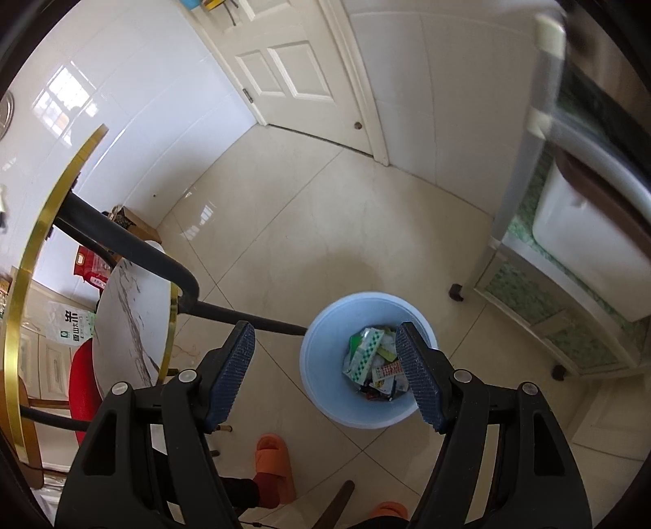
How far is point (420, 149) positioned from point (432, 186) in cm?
15.6

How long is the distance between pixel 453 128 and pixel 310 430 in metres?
0.921

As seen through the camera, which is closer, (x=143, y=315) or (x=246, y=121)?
(x=143, y=315)

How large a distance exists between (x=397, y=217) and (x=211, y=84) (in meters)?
1.265

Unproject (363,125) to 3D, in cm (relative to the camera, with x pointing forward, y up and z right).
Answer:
(80.5, 50.3, 14.8)

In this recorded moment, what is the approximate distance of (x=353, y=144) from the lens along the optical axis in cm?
96.3

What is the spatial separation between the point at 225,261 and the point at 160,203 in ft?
2.408

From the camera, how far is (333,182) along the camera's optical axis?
95.2 centimetres

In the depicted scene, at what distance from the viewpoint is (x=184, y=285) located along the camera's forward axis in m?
0.303

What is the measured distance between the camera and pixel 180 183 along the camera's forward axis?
50.43 inches

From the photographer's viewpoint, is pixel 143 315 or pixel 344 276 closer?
pixel 143 315

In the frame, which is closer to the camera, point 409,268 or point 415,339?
point 415,339

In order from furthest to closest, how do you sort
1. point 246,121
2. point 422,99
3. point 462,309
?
1. point 246,121
2. point 462,309
3. point 422,99

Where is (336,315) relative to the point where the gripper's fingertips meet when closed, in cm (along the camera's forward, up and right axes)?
(35.4, -6.4, 2.6)

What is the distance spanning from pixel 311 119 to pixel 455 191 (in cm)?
70.1

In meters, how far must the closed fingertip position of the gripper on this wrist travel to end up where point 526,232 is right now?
0.372

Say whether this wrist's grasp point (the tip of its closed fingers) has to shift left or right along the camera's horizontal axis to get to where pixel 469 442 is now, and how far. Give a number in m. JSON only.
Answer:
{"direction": "right", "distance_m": 0.039}

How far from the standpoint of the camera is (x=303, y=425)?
611 mm

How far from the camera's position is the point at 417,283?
0.689m

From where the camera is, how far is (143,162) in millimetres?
1047

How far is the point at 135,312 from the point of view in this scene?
353mm

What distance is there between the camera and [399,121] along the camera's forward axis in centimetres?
66.2

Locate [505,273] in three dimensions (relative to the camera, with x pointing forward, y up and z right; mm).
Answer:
(362, -17, 327)

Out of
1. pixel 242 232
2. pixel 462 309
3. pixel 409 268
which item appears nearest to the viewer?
pixel 462 309

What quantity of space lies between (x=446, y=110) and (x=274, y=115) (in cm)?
99.9

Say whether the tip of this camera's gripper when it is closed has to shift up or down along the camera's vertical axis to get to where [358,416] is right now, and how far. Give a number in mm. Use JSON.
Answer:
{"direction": "down", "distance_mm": 248}

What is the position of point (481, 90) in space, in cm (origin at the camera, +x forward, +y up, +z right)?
(36.9, 38.2, 35.1)
